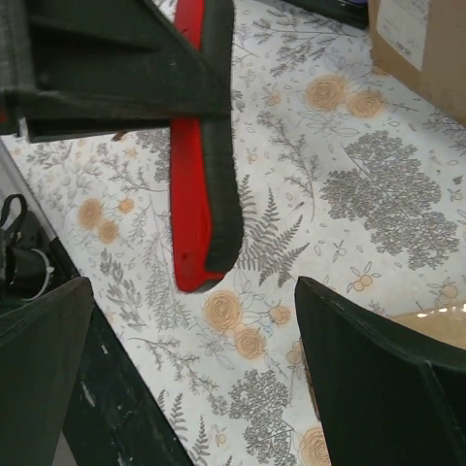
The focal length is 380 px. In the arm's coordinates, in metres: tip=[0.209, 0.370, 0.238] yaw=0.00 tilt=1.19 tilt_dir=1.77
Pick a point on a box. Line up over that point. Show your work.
Box: pixel (443, 48)
Where the gripper would land: (204, 289)
Gap right in the picture ≈ 0.123 m
Gap up in the picture ≈ 0.174 m
Picture right, in the arm's axes = (cos(yaw), sin(yaw)) = (cos(0.00), sin(0.00)) = (1.000, 0.000)
Picture up, in the arm's axes = (-sin(yaw), cos(yaw)) = (0.000, 1.000)
Move = gap right · picture right + gap up · picture up = 0.123 · (1.000, 0.000) + 0.174 · (0.000, 1.000) = (0.123, 0.174) m
Goal = tip + move = (0.209, 0.370) + (0.123, 0.174) = (0.332, 0.544) m
Distance to move = √(0.123² + 0.174²) = 0.213 m
Lined up already (within 0.02 m)? 0.213 ≥ 0.02, so no
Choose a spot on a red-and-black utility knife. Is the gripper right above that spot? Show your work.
Red-and-black utility knife: pixel (206, 209)
Where the gripper would land: (204, 289)
Gap right in the picture ≈ 0.007 m
Gap up in the picture ≈ 0.030 m
Picture right, in the arm's axes = (cos(yaw), sin(yaw)) = (cos(0.00), sin(0.00)) = (1.000, 0.000)
Picture up, in the arm's axes = (-sin(yaw), cos(yaw)) = (0.000, 1.000)
Move = gap right · picture right + gap up · picture up = 0.007 · (1.000, 0.000) + 0.030 · (0.000, 1.000) = (0.007, 0.030) m
Goal = tip + move = (0.209, 0.370) + (0.007, 0.030) = (0.216, 0.400) m
Distance to move = √(0.007² + 0.030²) = 0.031 m
Lined up (within 0.02 m)? 0.031 ≥ 0.02, so no
